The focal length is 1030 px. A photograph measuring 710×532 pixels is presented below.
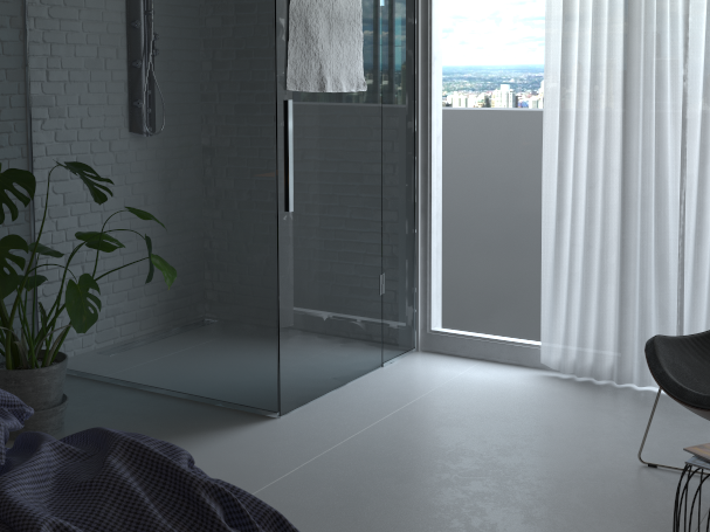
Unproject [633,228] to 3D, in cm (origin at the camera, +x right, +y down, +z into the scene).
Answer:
(120, -16, 450)

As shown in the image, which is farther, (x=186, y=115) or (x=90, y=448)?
(x=186, y=115)

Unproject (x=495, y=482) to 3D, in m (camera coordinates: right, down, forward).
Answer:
(0.47, 0.72, 3.57)

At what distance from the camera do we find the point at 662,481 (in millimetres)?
3584

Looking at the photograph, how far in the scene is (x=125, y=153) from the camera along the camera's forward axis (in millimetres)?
4411

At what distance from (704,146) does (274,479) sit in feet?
7.17

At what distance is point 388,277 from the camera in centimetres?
489

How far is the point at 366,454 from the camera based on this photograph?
382 centimetres

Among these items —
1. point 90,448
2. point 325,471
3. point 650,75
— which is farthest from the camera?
point 650,75

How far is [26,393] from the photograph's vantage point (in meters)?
3.89

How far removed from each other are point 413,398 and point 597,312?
0.92 metres

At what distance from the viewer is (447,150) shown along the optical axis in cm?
501

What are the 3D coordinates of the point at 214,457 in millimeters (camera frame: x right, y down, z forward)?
(-506, 685, 3774)

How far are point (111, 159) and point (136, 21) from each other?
615mm

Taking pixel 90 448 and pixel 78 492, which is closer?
pixel 78 492

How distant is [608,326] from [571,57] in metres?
1.19

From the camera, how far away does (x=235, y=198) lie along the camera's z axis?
4.14 m

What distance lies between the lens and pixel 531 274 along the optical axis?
4.90m

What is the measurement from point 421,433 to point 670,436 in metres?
0.93

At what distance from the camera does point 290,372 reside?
4236mm

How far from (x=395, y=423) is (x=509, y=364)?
1014 millimetres

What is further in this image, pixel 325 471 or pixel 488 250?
pixel 488 250

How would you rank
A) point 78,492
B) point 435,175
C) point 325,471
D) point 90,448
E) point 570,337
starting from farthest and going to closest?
point 435,175 → point 570,337 → point 325,471 → point 90,448 → point 78,492
